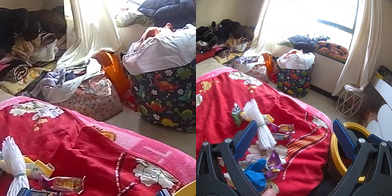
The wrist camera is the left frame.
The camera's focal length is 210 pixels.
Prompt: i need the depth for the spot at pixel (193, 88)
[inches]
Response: 43.7

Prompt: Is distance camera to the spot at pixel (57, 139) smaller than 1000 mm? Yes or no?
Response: Yes

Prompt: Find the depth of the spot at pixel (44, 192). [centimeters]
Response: 28.9

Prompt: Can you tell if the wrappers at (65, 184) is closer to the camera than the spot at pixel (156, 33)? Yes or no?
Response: Yes

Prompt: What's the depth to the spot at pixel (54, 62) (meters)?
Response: 1.858

